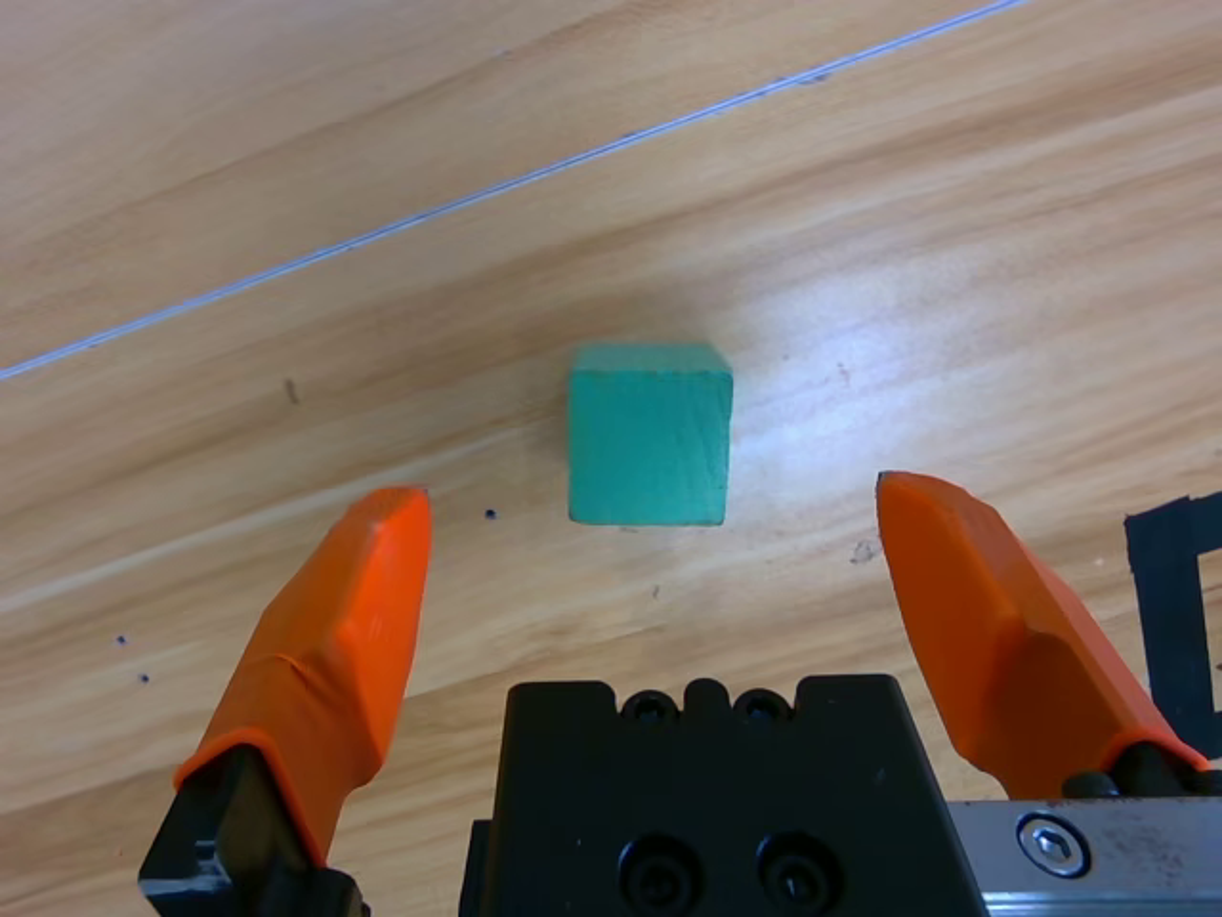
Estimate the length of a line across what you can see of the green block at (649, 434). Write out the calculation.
Actual span ≈ 3.9 cm
Endpoints: (569, 434), (728, 434)
Span in the image = 728 - 569 = 159 px
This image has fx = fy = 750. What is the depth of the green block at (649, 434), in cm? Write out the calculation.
Depth = focal length · actual span / span in the image = 750 · 3.9 / 159 = 18.4 cm
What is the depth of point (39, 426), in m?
0.230
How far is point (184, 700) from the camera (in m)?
0.260
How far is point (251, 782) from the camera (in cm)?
7.9
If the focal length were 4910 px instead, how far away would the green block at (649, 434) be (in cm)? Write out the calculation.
Depth = focal length · actual span / span in the image = 4910 · 3.9 / 159 = 120.4 cm
